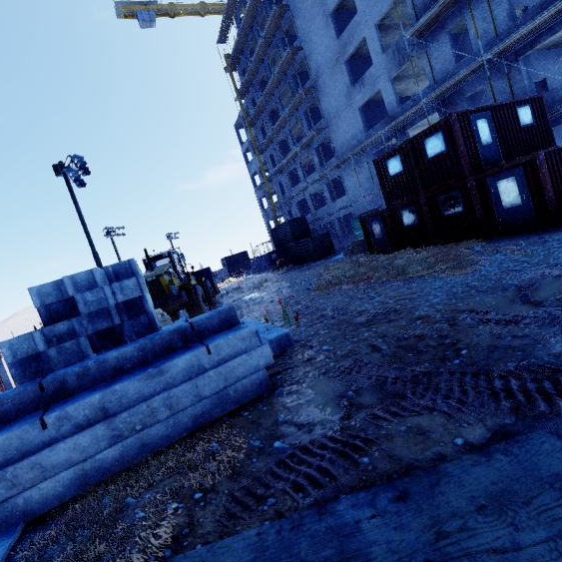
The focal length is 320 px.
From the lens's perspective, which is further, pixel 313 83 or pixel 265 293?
pixel 313 83

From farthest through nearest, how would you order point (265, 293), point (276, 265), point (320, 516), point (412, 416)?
point (276, 265) > point (265, 293) > point (412, 416) > point (320, 516)

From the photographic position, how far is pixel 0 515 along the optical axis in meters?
3.88

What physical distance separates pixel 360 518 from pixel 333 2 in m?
34.2

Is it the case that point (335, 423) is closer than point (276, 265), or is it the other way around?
point (335, 423)

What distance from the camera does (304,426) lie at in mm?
4167

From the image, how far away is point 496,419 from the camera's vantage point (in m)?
3.19

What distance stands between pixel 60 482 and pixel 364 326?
5.91 meters

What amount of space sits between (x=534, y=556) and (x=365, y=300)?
7.79m

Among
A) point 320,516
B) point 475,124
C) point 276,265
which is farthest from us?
point 276,265

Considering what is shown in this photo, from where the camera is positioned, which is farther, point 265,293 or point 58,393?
point 265,293

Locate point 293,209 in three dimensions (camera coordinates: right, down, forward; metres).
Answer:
(1.74, -9.84, 43.78)

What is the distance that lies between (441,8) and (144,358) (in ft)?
79.1

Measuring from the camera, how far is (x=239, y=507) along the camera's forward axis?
3.17m

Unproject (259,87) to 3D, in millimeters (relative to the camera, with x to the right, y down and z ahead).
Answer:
(-2635, -22912, 37671)

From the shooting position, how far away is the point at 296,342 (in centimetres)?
771

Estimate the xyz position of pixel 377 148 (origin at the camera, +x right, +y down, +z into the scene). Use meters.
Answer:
(8.15, -11.21, 27.09)

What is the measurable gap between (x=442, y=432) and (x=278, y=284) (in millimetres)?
18711

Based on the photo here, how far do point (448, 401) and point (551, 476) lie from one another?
4.12 feet

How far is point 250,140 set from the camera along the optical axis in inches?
1926

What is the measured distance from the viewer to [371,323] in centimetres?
727

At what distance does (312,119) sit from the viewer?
3549 centimetres

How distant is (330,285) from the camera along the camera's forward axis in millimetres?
13925
